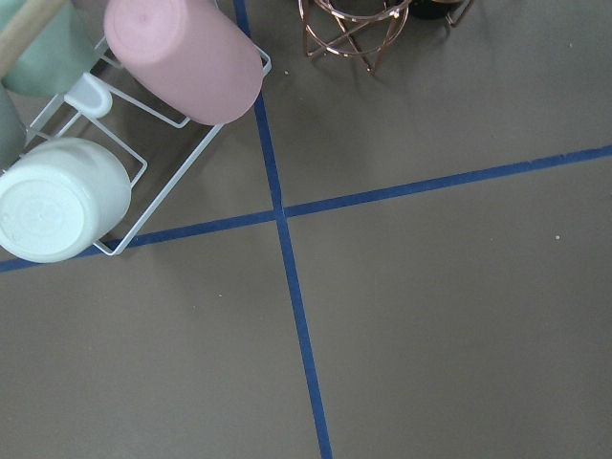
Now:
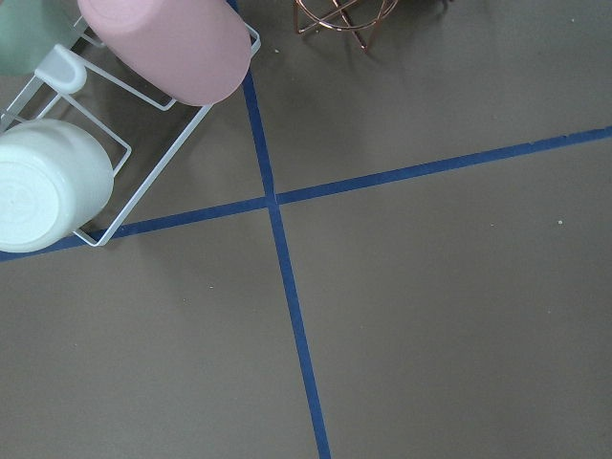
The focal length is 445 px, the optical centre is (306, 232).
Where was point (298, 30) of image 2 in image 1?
[307, 53]
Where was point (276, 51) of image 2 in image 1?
[286, 72]
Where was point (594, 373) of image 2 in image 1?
[590, 385]
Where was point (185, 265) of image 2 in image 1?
[196, 274]
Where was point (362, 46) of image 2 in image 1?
[368, 68]
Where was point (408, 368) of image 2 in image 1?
[409, 377]
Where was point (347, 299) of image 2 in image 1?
[351, 310]
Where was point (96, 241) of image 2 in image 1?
[111, 250]
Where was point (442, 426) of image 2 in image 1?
[441, 435]
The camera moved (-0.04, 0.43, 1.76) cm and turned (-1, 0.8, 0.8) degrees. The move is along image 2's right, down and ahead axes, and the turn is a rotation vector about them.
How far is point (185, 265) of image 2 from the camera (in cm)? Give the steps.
Match in image 1: (196, 274)
Lens distortion: small
With the camera's turn undone = (196, 274) rotated by (1, -0.8, -0.8) degrees = (190, 268)
Shift in x = 190 - 185 = 5 px, too small to triangulate
Depth ~ 38.7 cm
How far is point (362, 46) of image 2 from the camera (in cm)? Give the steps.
Match in image 1: (368, 68)
Lens distortion: small
With the camera's turn undone = (368, 68) rotated by (1, -0.8, -0.8) degrees = (360, 59)
Shift in y = 59 - 46 = 13 px
Pixels from centre = 59 - 232 = -173 px
Depth = (focal length * move down - pixels from centre * move ahead) / shift = (445 * 0.43 - (-173) * 1.76) / 13 = (191.35 - (-304.48)) / 13 = 495.83 / 13 = 38.1 cm
